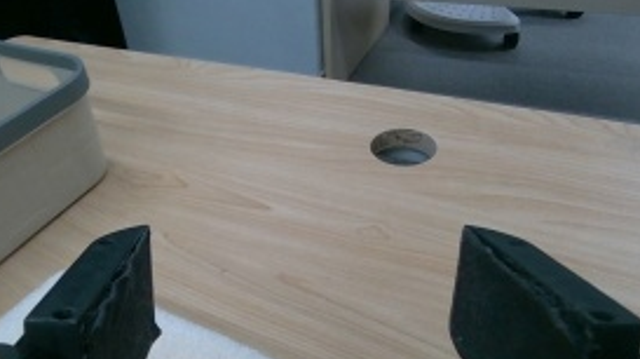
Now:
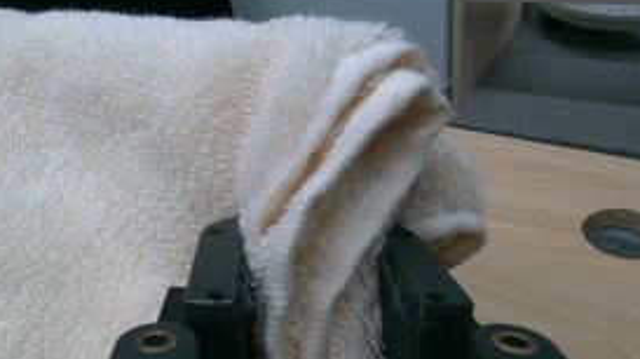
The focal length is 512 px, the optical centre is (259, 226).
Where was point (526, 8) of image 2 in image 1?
[393, 11]
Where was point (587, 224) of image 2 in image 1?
[376, 142]
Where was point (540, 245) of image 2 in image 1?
[333, 158]
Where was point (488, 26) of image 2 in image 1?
[360, 27]
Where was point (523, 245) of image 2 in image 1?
[320, 159]
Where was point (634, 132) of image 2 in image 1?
hidden
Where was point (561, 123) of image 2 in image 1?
hidden
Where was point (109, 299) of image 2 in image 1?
out of view
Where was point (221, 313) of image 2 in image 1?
on the gripper
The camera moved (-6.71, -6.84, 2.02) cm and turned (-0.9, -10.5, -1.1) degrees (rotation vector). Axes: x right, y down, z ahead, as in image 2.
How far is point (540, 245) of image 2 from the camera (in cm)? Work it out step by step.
Same point in image 1: (333, 158)
Lens distortion: small
Corrected for the turn = (333, 158) rotated by (0.9, 10.5, 1.1) degrees = (434, 149)
Disparity in x = 434 − 540 = -106 px
Pixels from centre = 434 − 259 = 175 px
Depth = (focal length × move right − pixels from centre × move ahead) / disparity = (512 × (-6.71) − 175 × 2.02) / (-106) = (-3435.52 − 353.5) / (-106) = -3789.02 / (-106) = 35.7 cm
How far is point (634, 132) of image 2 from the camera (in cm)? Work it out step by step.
Same point in image 1: hidden, so can't triangulate
Estimated depth ≈ 125.2 cm
